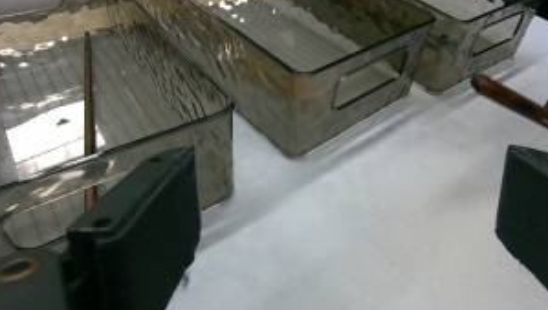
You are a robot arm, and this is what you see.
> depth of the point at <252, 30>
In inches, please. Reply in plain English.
Looks like 17.1in.
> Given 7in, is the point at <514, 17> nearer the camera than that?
no
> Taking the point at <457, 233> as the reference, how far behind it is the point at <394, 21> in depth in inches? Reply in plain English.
Around 3.6in, I think.
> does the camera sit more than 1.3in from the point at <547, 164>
yes
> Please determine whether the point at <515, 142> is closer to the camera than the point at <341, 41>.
yes
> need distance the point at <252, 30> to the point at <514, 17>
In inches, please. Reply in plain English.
Roughly 10.5in.
